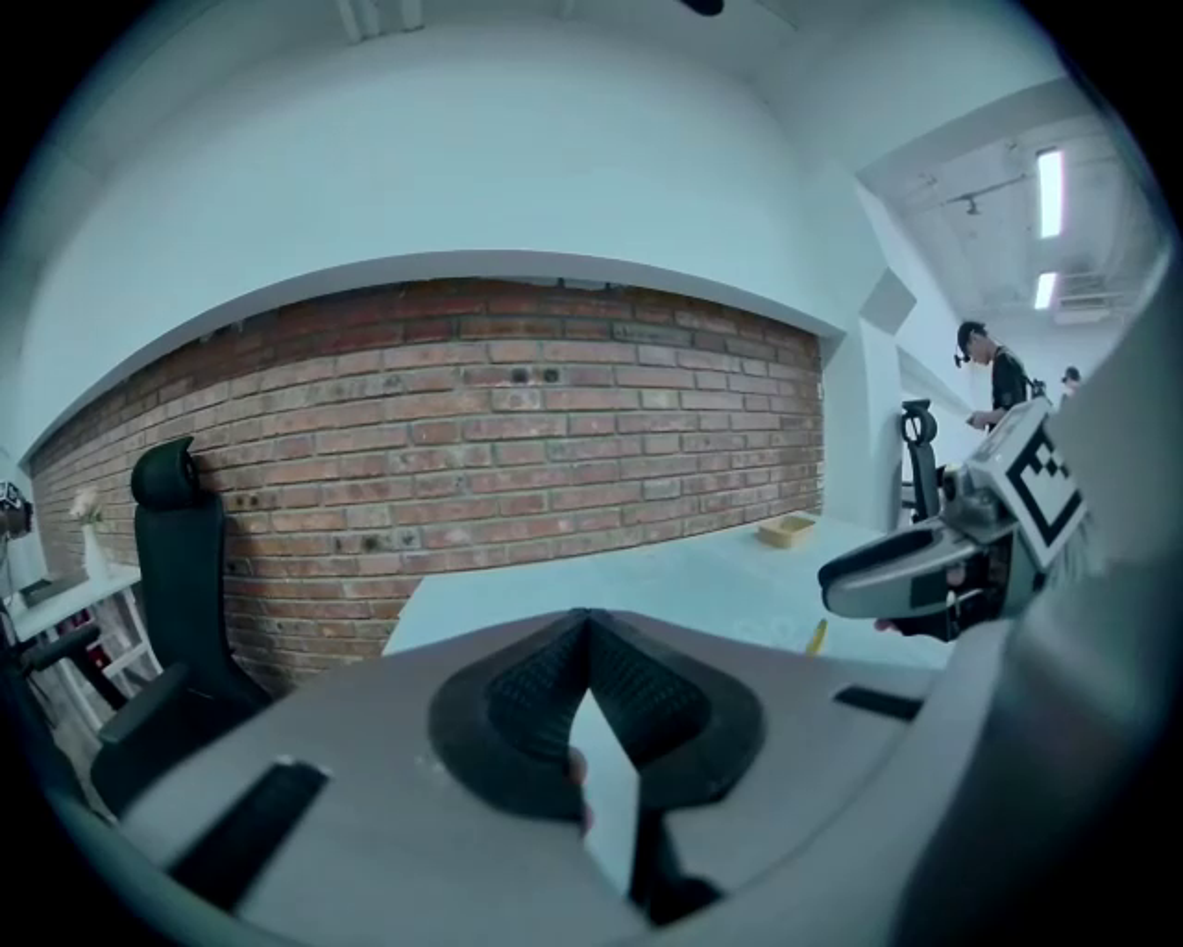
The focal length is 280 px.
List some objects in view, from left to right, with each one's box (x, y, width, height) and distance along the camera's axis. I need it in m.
- white desk: [384, 518, 566, 150]; 0.492 m
- yellow object: [758, 516, 57, 33]; 0.604 m

